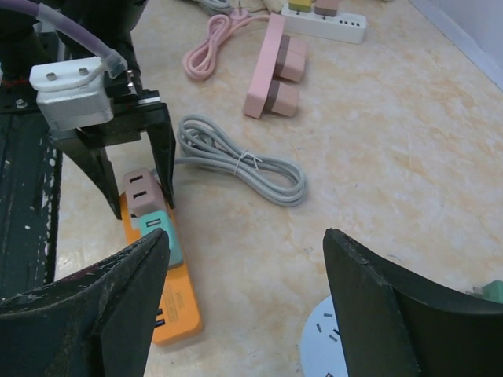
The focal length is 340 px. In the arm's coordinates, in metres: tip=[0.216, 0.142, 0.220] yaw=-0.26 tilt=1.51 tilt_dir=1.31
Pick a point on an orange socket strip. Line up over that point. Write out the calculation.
Orange socket strip: at (181, 326)
Spot straight below the gripper: (230, 347)
Gap right in the image: about -0.043 m
Gap up in the image: about 0.006 m
Image right, in the arm's axes = (cos(yaw), sin(yaw)) = (cos(-0.26), sin(-0.26)) = (0.966, -0.257)
Image up, in the arm's axes = (-sin(yaw), cos(yaw)) = (0.257, 0.966)
Move = gap right * image right + gap up * image up = -0.043 * (0.966, -0.257) + 0.006 * (0.257, 0.966) = (-0.040, 0.017) m
Goal = tip + move = (0.216, 0.142) + (-0.040, 0.017) = (0.176, 0.159) m
Distance to move = sqrt((-0.040)^2 + 0.017^2) = 0.043 m
Lined up to begin with (within 0.02 m)? 0.043 >= 0.02, so no
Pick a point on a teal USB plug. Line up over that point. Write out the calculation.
Teal USB plug: at (156, 220)
Spot straight below the gripper: (230, 347)
Gap right in the image: about -0.072 m
Gap up in the image: about 0.082 m
Image right, in the arm's axes = (cos(yaw), sin(yaw)) = (cos(-0.26), sin(-0.26)) = (0.966, -0.257)
Image up, in the arm's axes = (-sin(yaw), cos(yaw)) = (0.257, 0.966)
Move = gap right * image right + gap up * image up = -0.072 * (0.966, -0.257) + 0.082 * (0.257, 0.966) = (-0.048, 0.098) m
Goal = tip + move = (0.216, 0.142) + (-0.048, 0.098) = (0.168, 0.240) m
Distance to move = sqrt((-0.048)^2 + 0.098^2) = 0.109 m
Lined up to begin with (within 0.02 m)? 0.109 >= 0.02, so no
